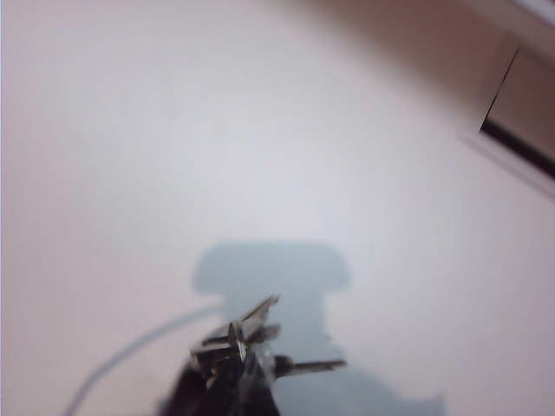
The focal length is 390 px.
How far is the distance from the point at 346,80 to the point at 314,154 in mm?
66

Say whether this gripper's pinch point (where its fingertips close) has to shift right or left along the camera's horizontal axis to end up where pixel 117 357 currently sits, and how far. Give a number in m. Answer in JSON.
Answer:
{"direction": "left", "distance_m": 0.076}

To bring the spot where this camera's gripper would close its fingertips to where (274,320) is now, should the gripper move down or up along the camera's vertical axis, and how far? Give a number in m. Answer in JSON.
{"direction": "down", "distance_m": 0.028}

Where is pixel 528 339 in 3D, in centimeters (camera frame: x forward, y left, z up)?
(24.8, -15.4, -8.3)

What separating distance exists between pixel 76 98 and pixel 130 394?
0.17 m

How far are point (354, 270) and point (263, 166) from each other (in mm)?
87

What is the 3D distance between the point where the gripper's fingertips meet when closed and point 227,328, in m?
0.13

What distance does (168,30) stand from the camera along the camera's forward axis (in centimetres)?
26.9

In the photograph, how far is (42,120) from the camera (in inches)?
9.27

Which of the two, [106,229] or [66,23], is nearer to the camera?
[106,229]

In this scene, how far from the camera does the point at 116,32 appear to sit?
26.2 cm

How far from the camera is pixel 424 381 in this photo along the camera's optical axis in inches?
9.02

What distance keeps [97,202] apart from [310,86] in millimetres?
158

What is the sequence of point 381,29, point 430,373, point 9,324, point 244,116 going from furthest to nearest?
point 381,29 > point 244,116 > point 430,373 > point 9,324

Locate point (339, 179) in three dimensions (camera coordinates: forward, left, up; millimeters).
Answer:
(259, -38, 18)

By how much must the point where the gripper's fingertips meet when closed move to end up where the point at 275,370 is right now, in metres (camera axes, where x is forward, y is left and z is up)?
(0.121, -0.005, -0.053)

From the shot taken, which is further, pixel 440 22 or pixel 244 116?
pixel 440 22

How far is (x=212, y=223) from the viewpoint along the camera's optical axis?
0.772 ft

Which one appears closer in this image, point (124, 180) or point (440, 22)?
point (124, 180)

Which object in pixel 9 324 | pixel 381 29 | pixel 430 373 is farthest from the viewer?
pixel 381 29

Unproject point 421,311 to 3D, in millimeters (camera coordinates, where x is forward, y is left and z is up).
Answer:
(242, -85, -64)

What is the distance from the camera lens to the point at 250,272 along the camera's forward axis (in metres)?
0.23

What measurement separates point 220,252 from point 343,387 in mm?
103

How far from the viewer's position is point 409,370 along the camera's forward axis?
0.23 m

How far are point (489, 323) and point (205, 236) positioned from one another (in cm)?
18.4

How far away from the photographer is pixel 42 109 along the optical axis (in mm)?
238

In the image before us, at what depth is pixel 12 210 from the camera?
21.8 centimetres
